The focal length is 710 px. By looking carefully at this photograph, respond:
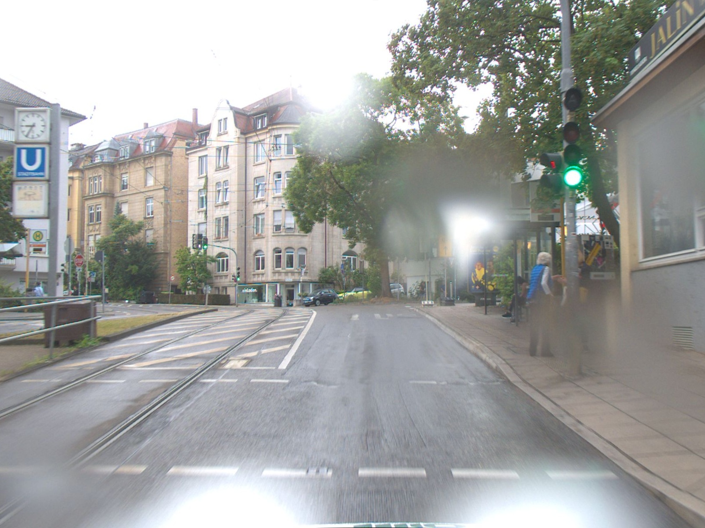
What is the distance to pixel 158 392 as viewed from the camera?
30.3 ft

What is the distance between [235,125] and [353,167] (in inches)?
1302

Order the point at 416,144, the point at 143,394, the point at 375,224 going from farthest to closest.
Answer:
the point at 375,224, the point at 416,144, the point at 143,394

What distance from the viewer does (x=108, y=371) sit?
36.5ft

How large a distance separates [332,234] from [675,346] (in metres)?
63.2

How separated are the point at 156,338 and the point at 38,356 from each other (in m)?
2.94

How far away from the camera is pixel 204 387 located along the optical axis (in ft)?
31.5

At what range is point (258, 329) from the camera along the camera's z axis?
18.2 metres

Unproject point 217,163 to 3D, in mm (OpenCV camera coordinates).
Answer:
(-14838, -10559, 78466)

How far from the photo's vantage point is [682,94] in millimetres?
11244

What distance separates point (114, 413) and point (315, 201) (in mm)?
50991

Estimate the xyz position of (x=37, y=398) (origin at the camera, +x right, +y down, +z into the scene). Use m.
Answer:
(-3.94, 1.60, 9.03)

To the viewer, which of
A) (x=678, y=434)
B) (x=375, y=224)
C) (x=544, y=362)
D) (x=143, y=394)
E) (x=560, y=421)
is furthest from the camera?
(x=375, y=224)

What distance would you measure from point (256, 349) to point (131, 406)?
523cm

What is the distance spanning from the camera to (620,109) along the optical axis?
12733 mm

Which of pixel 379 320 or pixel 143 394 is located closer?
pixel 143 394

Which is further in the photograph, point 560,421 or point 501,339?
point 501,339

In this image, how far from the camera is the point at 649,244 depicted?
13204 millimetres

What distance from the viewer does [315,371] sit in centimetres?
1092

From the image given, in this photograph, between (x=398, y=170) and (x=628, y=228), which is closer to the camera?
(x=628, y=228)

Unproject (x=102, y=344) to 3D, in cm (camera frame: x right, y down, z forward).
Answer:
(-495, 152, 1424)

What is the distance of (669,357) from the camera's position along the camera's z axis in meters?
11.1

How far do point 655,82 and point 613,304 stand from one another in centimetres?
663
